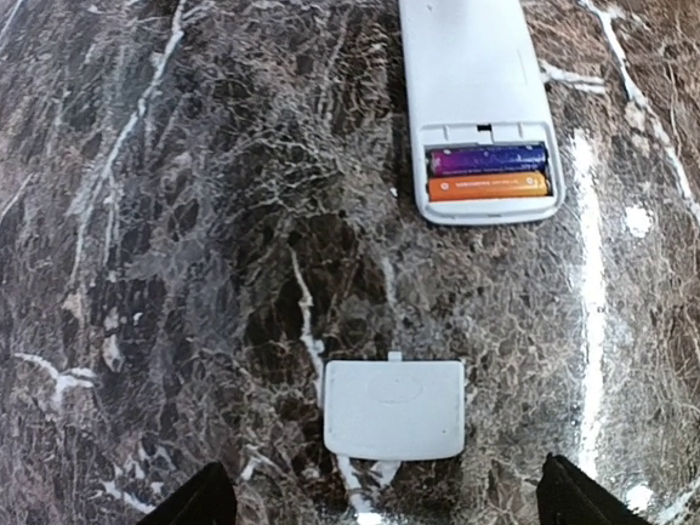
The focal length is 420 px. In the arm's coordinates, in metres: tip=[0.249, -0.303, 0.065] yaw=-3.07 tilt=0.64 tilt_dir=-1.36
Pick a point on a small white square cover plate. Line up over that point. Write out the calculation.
Small white square cover plate: at (390, 410)
Going straight down, the gripper lands at: (400, 448)
Offset right in the picture ~ -0.004 m
Offset up in the picture ~ 0.014 m
Picture right, in the arm's axes = (cos(yaw), sin(yaw)) = (cos(-3.07), sin(-3.07)) = (-0.997, -0.072)
Picture up, in the arm's axes = (-sin(yaw), cos(yaw)) = (0.072, -0.997)
Move = offset right * picture right + offset up * picture up = -0.004 * (-0.997, -0.072) + 0.014 * (0.072, -0.997) = (0.005, -0.014) m
Target = tip + move = (0.249, -0.303) + (0.005, -0.014) = (0.254, -0.317) m
Length of the move = sqrt(0.005**2 + (-0.014)**2) = 0.015 m
Already lined up (within 0.02 m)? 0.015 < 0.02, so yes
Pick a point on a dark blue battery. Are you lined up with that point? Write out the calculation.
Dark blue battery: at (487, 158)
Going straight down, the gripper lands at: (400, 448)
Offset right in the picture ~ 0.034 m
Offset up in the picture ~ 0.101 m
Picture right, in the arm's axes = (cos(yaw), sin(yaw)) = (cos(-3.07), sin(-3.07)) = (-0.997, -0.072)
Picture up, in the arm's axes = (-sin(yaw), cos(yaw)) = (0.072, -0.997)
Move = offset right * picture right + offset up * picture up = 0.034 * (-0.997, -0.072) + 0.101 * (0.072, -0.997) = (-0.027, -0.103) m
Target = tip + move = (0.249, -0.303) + (-0.027, -0.103) = (0.222, -0.406) m
Length of the move = sqrt((-0.027)**2 + (-0.103)**2) = 0.106 m
Lined up (within 0.02 m)? 0.106 >= 0.02, so no
